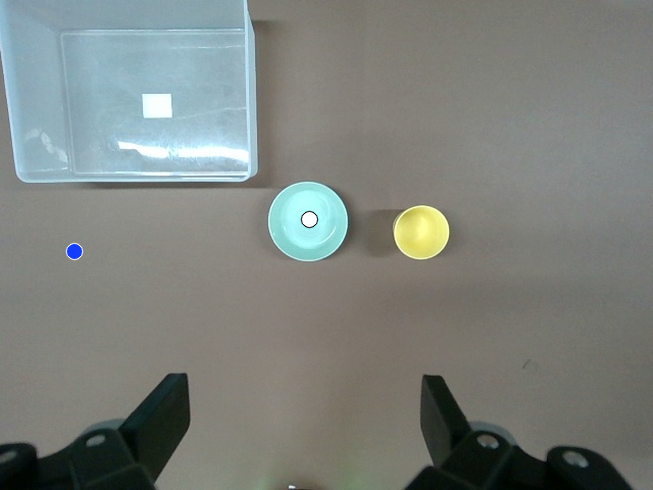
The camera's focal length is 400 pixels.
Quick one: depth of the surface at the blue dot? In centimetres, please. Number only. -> 64.4
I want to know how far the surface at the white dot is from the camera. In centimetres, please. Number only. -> 63.7
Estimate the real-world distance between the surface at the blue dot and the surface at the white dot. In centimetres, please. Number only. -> 38.9
